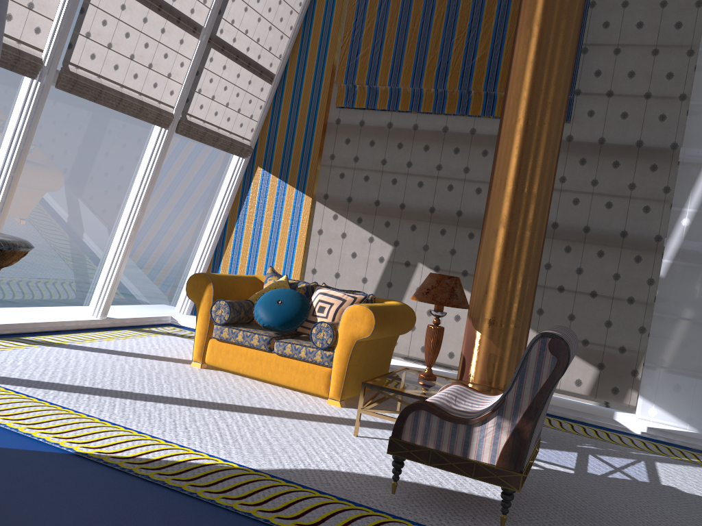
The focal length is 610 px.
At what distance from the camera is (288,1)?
706cm

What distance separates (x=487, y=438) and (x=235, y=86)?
5.30 m

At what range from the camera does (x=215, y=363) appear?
5209 mm

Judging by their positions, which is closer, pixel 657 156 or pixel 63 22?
pixel 63 22

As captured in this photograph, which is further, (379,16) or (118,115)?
(118,115)

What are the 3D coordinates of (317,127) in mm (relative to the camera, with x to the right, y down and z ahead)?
(-555, -1697, 7276)

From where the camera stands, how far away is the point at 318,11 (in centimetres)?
733

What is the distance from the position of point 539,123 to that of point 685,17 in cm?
256

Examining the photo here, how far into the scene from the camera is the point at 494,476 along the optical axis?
9.40 ft

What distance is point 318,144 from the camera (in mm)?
7263

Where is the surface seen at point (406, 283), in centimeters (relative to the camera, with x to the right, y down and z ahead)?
(47, 16, 682)

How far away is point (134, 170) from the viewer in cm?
2885

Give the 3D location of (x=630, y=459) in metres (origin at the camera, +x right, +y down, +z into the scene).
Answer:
(2.01, 1.43, 4.58)

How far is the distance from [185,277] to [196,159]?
20.3 ft

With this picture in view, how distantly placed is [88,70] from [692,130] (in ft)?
17.9

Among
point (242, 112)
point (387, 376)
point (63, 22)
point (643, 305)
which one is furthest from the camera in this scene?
point (387, 376)

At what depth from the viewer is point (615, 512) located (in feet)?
11.1

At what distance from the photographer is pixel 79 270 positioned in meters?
27.9

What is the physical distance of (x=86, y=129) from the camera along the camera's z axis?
26.9 meters

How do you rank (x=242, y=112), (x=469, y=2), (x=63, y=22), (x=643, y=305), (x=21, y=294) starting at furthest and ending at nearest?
(x=21, y=294)
(x=242, y=112)
(x=469, y=2)
(x=643, y=305)
(x=63, y=22)

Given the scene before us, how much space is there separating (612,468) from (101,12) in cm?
533

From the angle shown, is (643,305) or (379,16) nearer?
(643,305)

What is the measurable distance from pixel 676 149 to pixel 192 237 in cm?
2859
